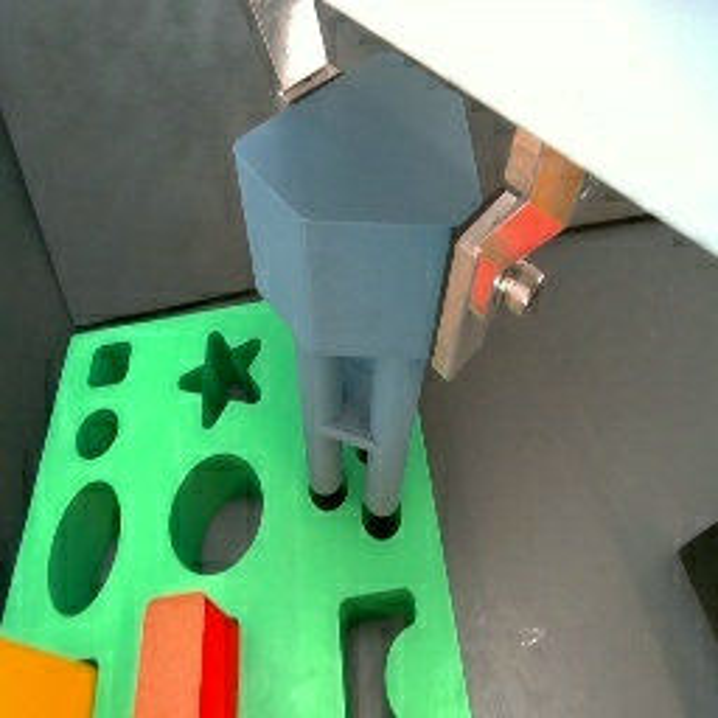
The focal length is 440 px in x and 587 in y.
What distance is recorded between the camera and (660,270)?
0.36 metres

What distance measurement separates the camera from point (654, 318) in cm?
34.3

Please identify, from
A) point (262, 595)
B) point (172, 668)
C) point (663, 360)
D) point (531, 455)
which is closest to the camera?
point (172, 668)

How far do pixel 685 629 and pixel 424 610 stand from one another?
0.524ft

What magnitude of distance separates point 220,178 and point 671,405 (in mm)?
364

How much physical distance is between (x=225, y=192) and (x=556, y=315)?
27.8 cm

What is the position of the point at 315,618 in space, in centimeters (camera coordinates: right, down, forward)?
(-1.7, 9.6, 21.8)

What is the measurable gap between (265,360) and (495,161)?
230 mm

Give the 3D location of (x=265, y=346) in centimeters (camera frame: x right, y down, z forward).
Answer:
(-5.7, -0.8, 29.2)

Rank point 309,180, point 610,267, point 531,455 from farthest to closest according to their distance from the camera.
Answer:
point 610,267, point 531,455, point 309,180

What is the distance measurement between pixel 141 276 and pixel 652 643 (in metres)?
0.41

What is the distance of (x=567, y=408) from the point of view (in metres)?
0.31

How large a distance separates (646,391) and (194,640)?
318 mm

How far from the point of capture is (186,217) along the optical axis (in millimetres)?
361

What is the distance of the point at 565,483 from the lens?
0.29 metres

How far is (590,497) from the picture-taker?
0.28 m

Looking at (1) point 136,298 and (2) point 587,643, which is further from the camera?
(1) point 136,298

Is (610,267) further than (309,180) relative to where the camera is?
Yes

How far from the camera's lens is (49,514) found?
0.823 feet

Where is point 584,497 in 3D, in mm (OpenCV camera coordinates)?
(153, 67, 285)

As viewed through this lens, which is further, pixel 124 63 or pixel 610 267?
pixel 610 267

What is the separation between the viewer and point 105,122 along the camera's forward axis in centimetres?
34.4

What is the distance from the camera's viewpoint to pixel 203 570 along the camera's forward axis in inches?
10.86
